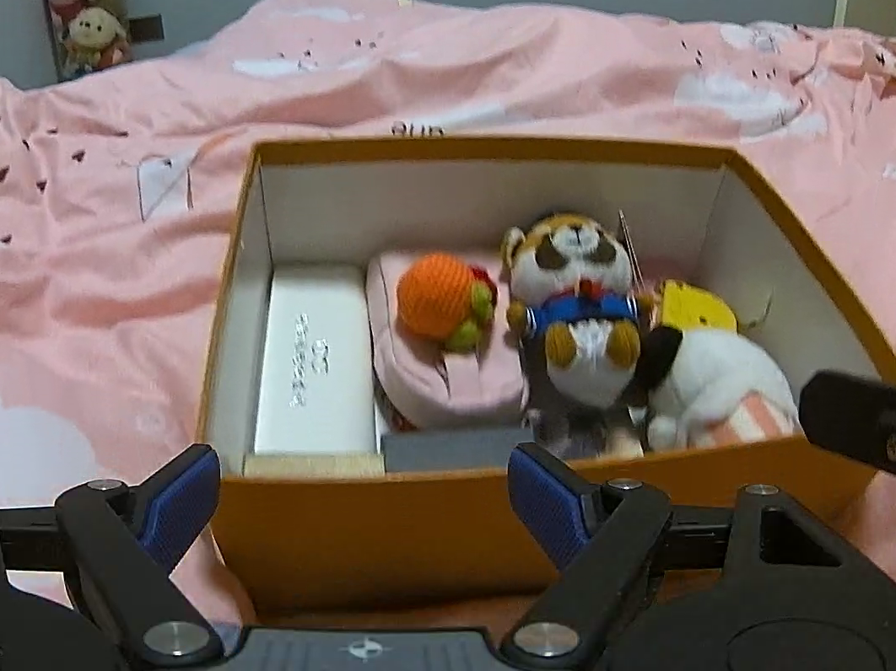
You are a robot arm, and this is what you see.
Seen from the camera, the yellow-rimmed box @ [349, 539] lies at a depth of 19.4 centimetres.
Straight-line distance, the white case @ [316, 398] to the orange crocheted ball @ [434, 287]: 7.8 centimetres.
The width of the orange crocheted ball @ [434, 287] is 3.5 centimetres.
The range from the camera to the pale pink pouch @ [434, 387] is 30.0 centimetres.
